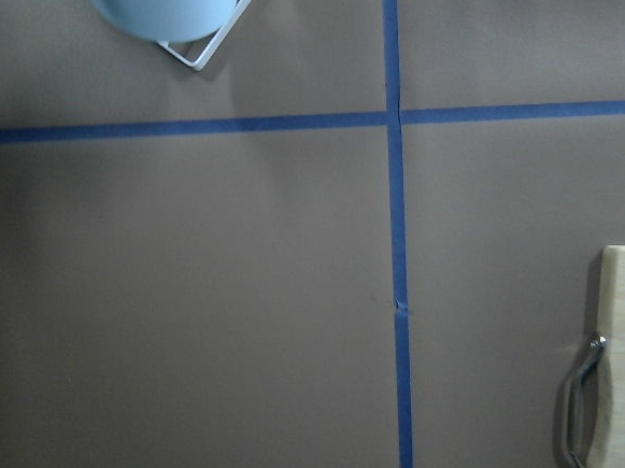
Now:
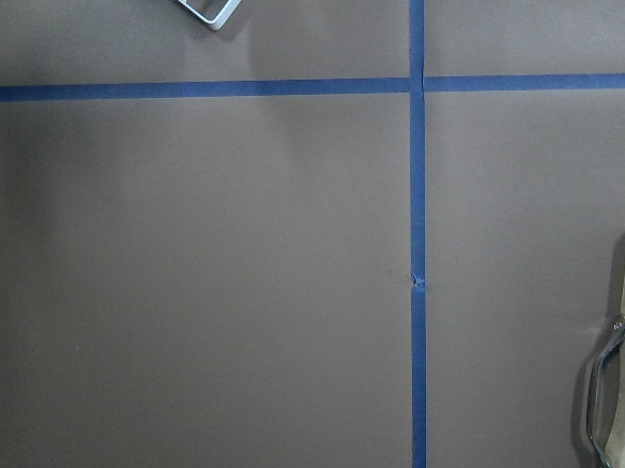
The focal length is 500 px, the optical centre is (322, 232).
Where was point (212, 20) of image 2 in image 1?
[194, 62]
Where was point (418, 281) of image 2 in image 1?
[401, 306]
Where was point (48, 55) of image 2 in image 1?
[35, 98]
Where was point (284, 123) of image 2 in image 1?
[267, 158]
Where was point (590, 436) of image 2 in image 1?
[571, 451]
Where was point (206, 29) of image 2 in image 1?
[188, 71]
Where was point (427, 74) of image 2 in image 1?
[403, 108]
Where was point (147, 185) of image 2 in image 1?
[135, 222]
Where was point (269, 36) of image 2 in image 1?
[250, 74]
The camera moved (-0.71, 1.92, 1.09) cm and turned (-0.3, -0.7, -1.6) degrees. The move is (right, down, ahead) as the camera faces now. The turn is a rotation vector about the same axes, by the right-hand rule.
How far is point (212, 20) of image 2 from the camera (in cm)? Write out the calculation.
In image 1: (194, 62)
Lens distortion: small
With the camera's turn undone = (194, 62) rotated by (0.3, 0.7, 1.6) degrees = (205, 56)
Shift in y = 56 − 20 = 36 px
Pixels from centre = 56 − 232 = -176 px
Depth = (focal length × move down − pixels from centre × move ahead) ÷ shift = (500 × 1.92 − (-176) × 1.09) ÷ 36 = (960 − (-191.84)) ÷ 36 = 1151.84 ÷ 36 = 32.0 cm
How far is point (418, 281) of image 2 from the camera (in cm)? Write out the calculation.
In image 1: (401, 306)
Lens distortion: small
With the camera's turn undone = (401, 306) rotated by (0.3, 0.7, 1.6) degrees = (405, 306)
Shift in y = 306 − 281 = 25 px
Pixels from centre = 306 − 232 = 74 px
Depth = (focal length × move down − pixels from centre × move ahead) ÷ shift = (500 × 1.92 − 74 × 1.09) ÷ 25 = (960 − 80.66) ÷ 25 = 879.34 ÷ 25 = 35.2 cm
